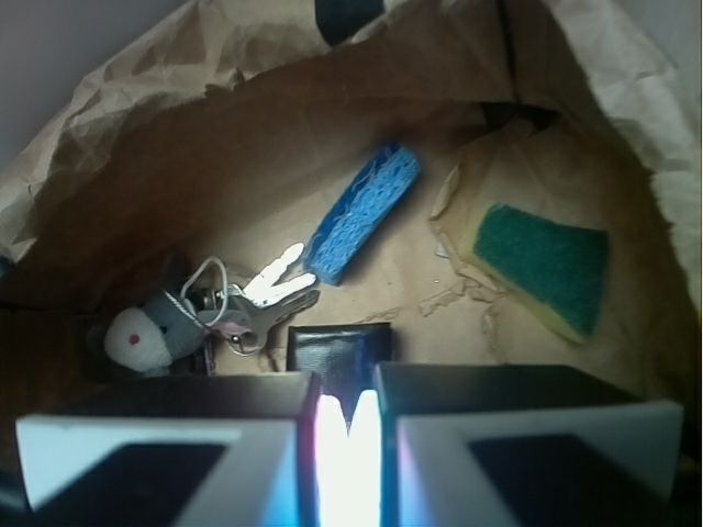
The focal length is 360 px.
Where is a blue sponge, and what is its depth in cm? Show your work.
Location: (389, 175)
Endpoints: (314, 272), (406, 149)
Size in the image = √((406 - 314)² + (272 - 149)²) = 154 px
Actual size ≈ 6.9 cm
Depth = focal length · actual size / size in the image = 360 · 6.9 / 154 = 16.1 cm
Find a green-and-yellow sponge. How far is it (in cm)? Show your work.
Location: (553, 262)
Endpoints: (462, 251), (602, 289)
Size in the image = √((602 - 462)² + (289 - 251)²) = 145 px
Actual size ≈ 5.5 cm
Depth = focal length · actual size / size in the image = 360 · 5.5 / 145 = 13.7 cm
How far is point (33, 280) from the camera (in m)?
0.149
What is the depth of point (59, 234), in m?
0.143
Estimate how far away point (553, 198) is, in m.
0.161
